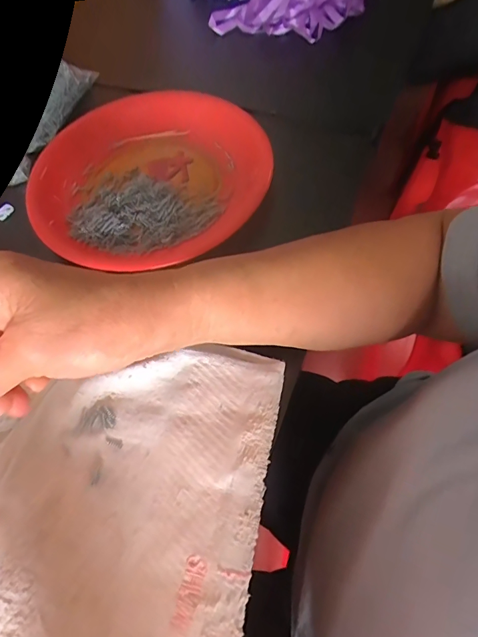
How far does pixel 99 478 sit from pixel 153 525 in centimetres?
4.9

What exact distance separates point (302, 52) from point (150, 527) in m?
0.539

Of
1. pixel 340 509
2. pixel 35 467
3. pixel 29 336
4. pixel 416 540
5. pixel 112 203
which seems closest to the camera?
pixel 29 336

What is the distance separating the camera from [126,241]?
366mm

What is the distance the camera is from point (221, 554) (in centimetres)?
23.6

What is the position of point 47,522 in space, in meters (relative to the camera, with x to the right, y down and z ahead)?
(-0.121, 0.129, 0.256)

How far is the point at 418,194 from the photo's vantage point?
103.2 centimetres

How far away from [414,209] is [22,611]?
113.4 centimetres

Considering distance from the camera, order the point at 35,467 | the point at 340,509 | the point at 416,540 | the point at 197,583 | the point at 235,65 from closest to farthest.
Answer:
1. the point at 416,540
2. the point at 197,583
3. the point at 35,467
4. the point at 340,509
5. the point at 235,65

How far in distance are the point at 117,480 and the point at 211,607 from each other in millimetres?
95

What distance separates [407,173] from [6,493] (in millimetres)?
1042

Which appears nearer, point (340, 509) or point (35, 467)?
point (35, 467)

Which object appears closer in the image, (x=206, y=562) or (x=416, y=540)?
(x=416, y=540)

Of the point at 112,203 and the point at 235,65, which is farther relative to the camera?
the point at 235,65

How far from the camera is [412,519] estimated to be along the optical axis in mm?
214

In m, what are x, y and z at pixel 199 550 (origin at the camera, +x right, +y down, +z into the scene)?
(-0.024, 0.138, 0.241)

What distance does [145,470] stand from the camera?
0.271 metres

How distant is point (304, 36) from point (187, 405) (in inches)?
18.07

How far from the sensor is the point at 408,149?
91.8cm

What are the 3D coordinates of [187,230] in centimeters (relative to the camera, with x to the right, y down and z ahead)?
(-4.6, -8.0, 36.7)

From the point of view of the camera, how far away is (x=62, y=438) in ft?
0.928

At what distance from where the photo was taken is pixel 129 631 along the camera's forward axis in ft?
0.748

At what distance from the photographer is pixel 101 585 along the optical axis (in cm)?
24.1
